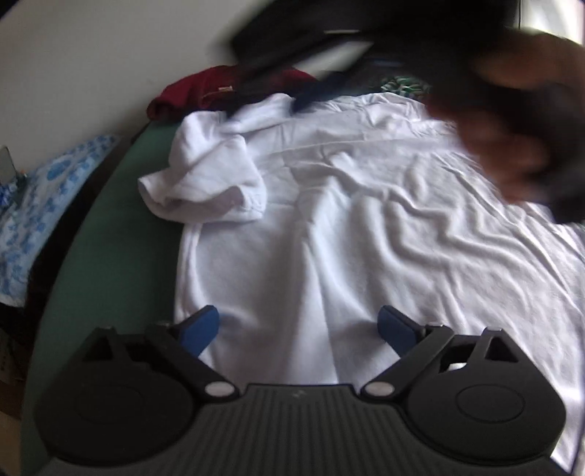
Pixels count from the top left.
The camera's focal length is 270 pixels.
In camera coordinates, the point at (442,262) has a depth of 18.1 cm.
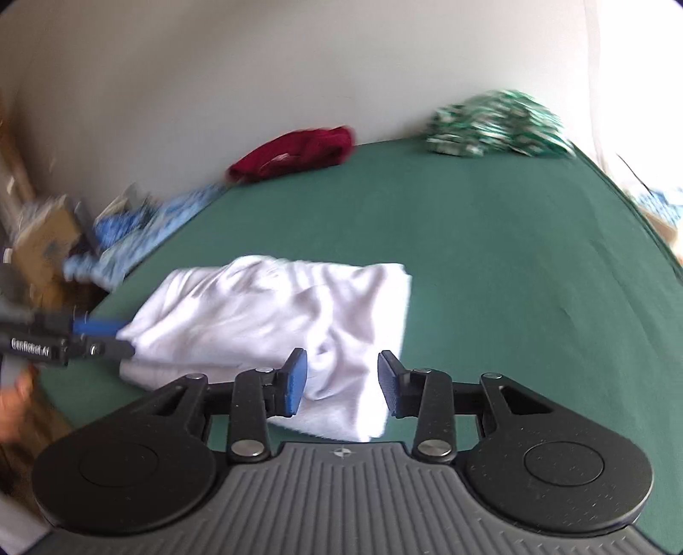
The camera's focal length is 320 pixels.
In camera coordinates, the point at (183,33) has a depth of 62.5 cm.
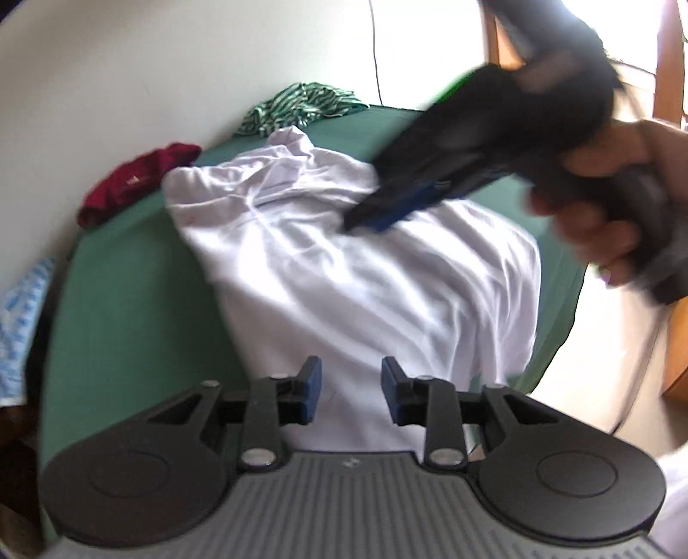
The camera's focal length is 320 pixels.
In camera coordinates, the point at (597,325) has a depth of 102.3 cm.
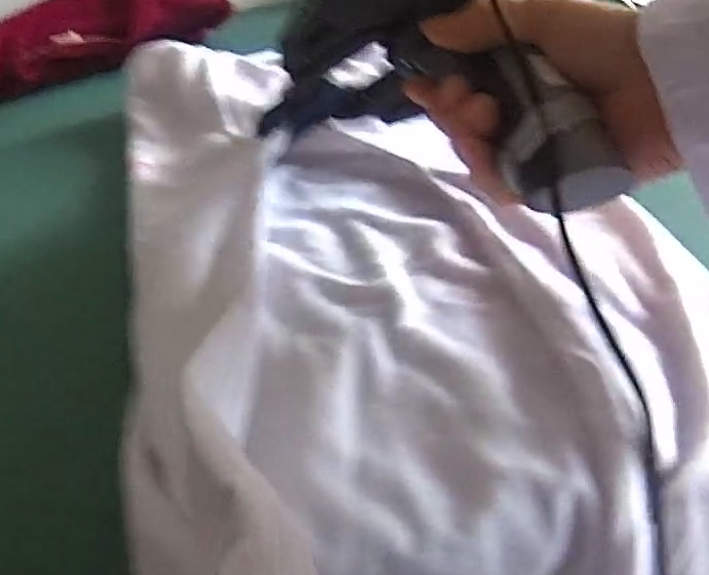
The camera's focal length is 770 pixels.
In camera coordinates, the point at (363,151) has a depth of 43.7 cm.
